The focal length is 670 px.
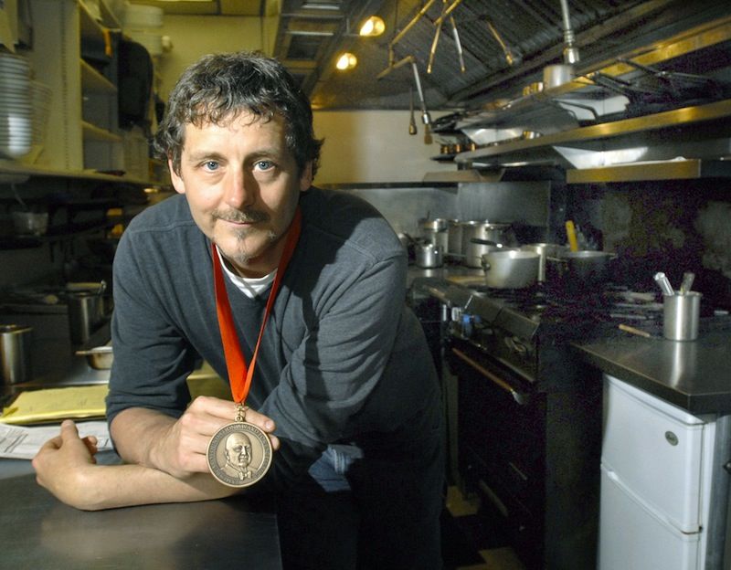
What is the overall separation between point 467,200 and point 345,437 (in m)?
4.02

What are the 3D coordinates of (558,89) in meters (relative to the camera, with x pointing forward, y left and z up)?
(2.89, -0.84, 0.84)

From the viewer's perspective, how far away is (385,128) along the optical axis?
552 cm

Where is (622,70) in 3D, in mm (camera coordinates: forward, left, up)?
(2545, -982, 818)

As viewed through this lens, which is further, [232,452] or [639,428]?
[639,428]

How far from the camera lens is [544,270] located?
10.2 ft

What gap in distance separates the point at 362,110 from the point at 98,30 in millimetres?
2530

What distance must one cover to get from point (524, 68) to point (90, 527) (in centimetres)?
332

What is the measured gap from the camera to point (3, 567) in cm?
90

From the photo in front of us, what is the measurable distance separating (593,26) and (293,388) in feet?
8.08

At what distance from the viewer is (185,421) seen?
1.11 m

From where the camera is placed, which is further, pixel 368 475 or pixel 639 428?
pixel 639 428

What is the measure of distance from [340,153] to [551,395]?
3.65 meters

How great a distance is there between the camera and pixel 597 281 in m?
2.76

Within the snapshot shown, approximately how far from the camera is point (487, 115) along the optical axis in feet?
12.6

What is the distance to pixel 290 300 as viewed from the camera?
134cm

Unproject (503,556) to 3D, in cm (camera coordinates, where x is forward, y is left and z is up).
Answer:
(278, -58, -113)

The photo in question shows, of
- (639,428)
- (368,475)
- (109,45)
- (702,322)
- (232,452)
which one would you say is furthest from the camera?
(109,45)

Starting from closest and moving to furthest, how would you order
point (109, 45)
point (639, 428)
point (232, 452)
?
1. point (232, 452)
2. point (639, 428)
3. point (109, 45)

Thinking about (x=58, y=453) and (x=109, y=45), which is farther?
(x=109, y=45)

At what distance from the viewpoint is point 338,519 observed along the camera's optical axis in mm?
1470

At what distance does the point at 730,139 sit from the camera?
2.41 metres

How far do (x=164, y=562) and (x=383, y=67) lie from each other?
4.21 metres
